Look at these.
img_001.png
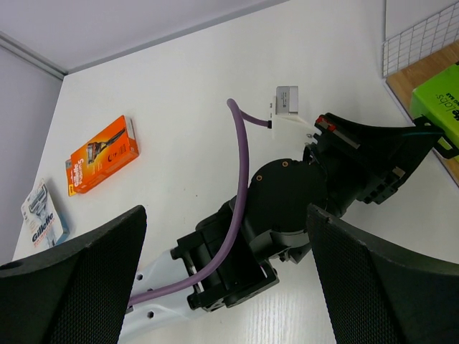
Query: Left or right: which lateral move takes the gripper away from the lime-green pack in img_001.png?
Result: left
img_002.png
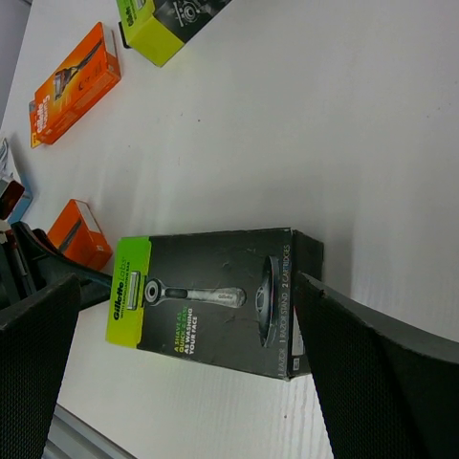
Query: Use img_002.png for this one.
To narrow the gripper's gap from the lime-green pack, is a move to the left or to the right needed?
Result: left
